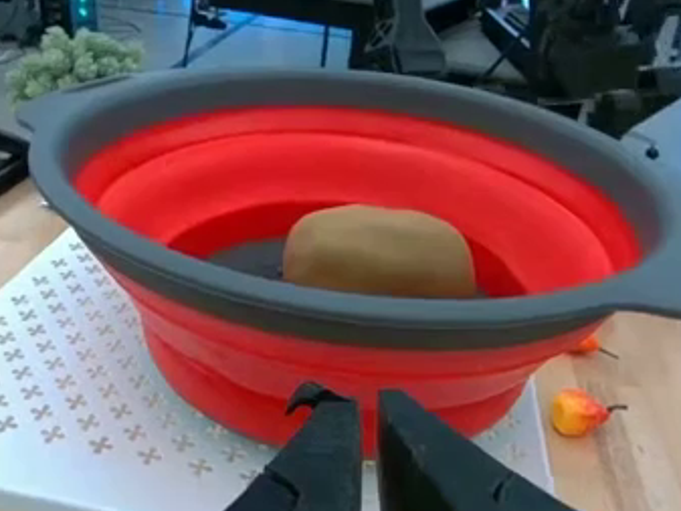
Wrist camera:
range delta point 671,69 minus the bowl at 378,190: 22.9 cm
nearer the camera, point 283,388 or point 461,124: Point 283,388
sensor-to-point 23,481 distance: 17.8 cm
point 124,346 z distance from camera: 23.8 cm
point 259,380 range from camera: 16.9 cm
